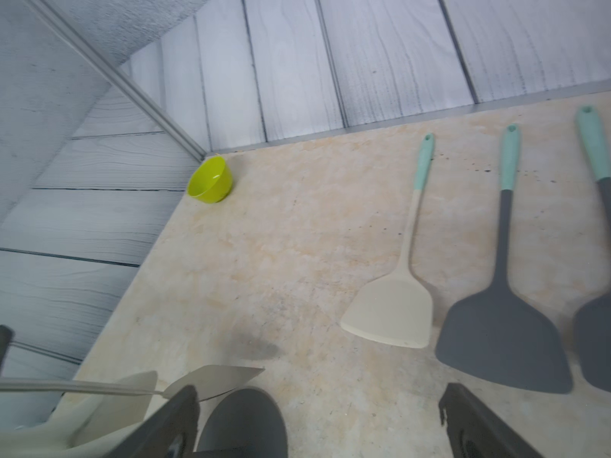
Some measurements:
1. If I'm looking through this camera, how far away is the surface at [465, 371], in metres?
around 0.202 metres
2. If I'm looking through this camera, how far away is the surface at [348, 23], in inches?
around 15.7 inches
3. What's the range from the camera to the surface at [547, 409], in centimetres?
around 19.1 centimetres
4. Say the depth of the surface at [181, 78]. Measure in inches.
around 24.3 inches
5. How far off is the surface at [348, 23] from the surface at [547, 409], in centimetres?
around 49.3 centimetres
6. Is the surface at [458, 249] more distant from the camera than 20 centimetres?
yes
